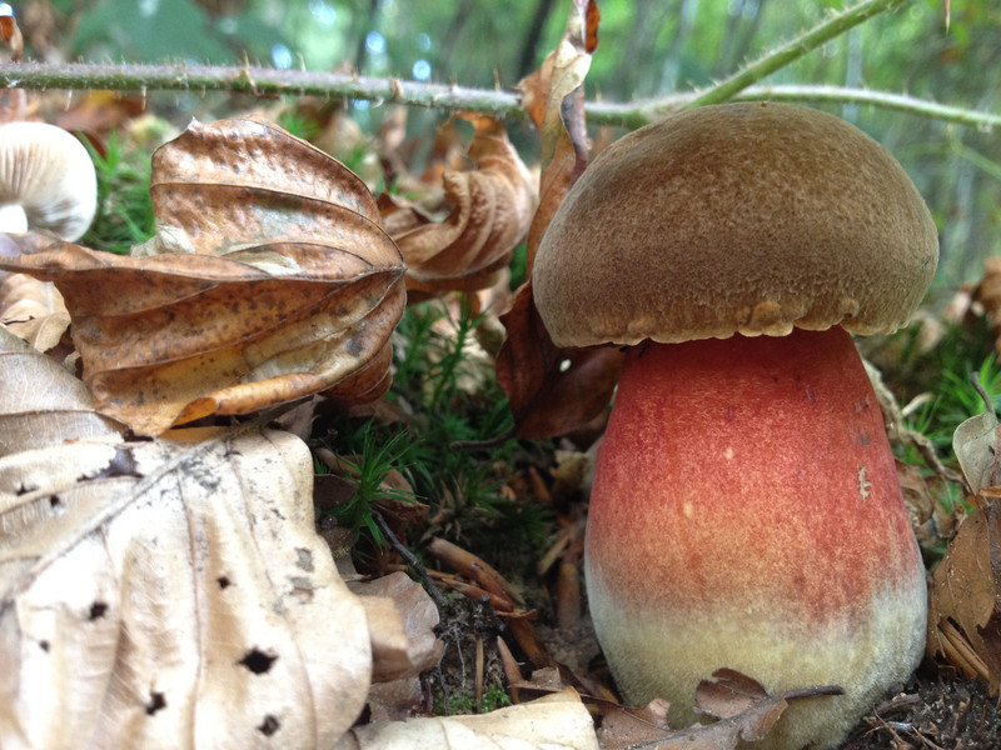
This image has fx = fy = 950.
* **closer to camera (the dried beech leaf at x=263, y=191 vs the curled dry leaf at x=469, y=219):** The dried beech leaf.
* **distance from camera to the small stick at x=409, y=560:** 0.158 metres.
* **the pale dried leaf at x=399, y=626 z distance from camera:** 0.125 metres.
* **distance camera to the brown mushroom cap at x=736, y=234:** 0.141 metres.
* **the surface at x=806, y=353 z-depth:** 0.161 metres.
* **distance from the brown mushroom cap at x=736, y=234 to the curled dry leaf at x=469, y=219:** 0.083 metres.
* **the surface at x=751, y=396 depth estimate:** 0.160 metres.
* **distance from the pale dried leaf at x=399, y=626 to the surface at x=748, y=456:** 0.066 metres.
